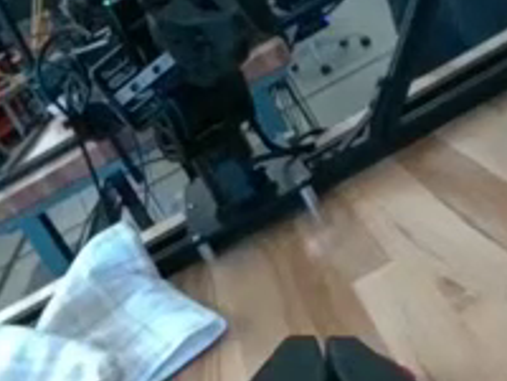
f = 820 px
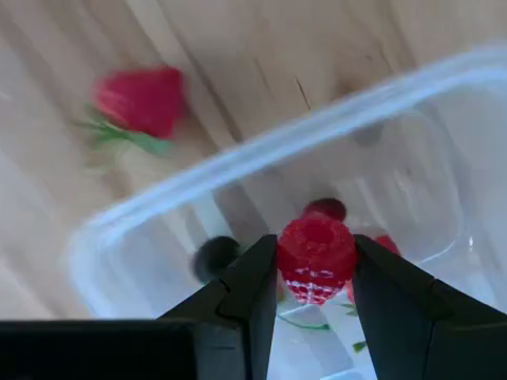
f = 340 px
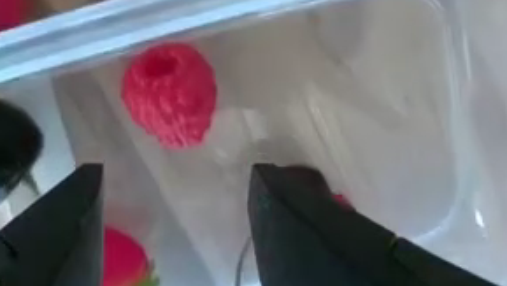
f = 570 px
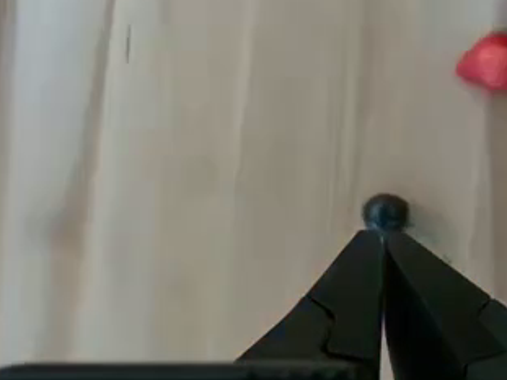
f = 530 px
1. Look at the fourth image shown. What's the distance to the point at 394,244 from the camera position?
Along the camera's viewing axis, the point at 394,244 is 4 in out.
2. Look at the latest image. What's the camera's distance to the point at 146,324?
Looking through the camera, the point at 146,324 is about 13 in away.
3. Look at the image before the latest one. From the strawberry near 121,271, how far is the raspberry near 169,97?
The 3D distance between the strawberry near 121,271 and the raspberry near 169,97 comes to 2 in.
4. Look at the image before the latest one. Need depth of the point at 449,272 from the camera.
Seen from the camera, the point at 449,272 lies at a depth of 3 in.
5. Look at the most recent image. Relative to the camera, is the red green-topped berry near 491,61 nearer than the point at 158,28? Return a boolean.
True
